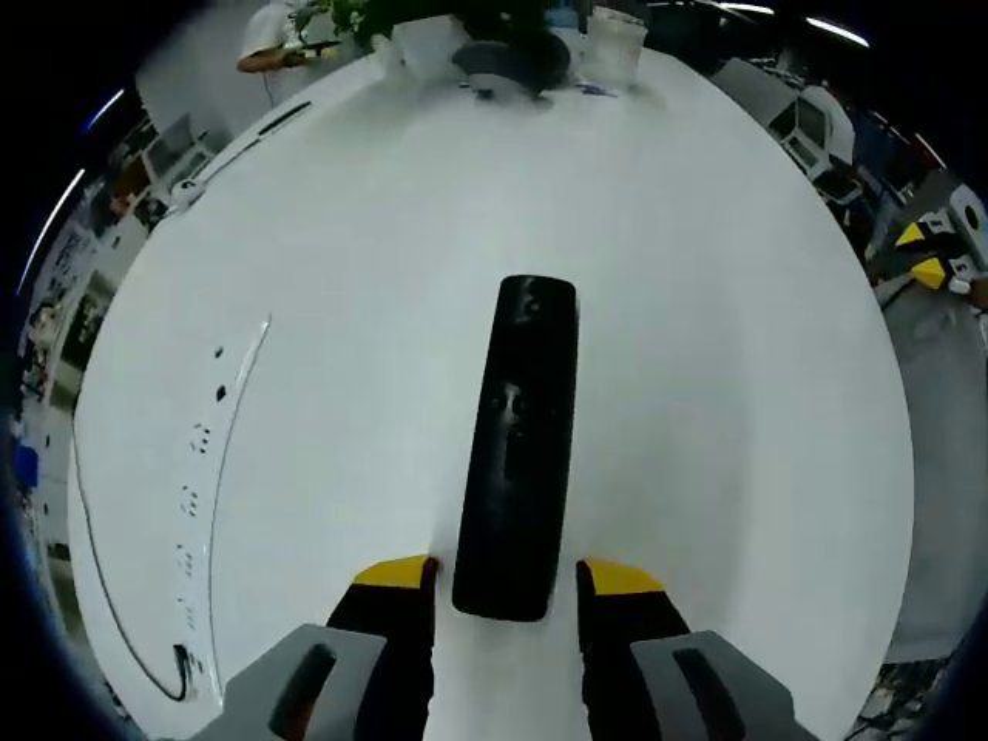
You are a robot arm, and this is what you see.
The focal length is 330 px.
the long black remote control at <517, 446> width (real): 4 cm
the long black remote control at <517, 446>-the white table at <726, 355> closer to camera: the long black remote control
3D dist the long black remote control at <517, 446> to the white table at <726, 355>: 14 cm
